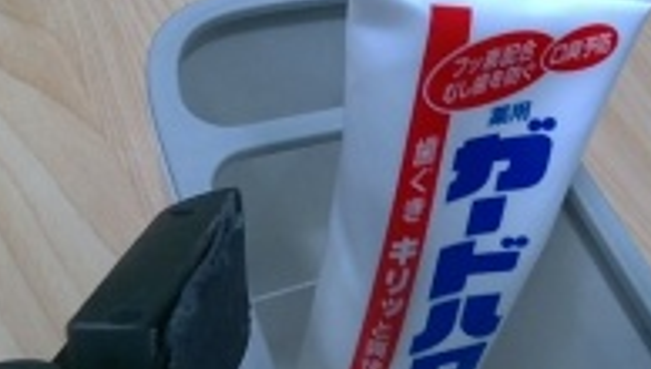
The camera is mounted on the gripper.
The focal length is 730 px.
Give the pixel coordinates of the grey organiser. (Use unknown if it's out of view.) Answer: 189,48
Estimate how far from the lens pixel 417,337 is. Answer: About 13.9 centimetres.
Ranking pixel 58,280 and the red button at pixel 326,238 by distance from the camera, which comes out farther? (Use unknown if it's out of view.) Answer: unknown
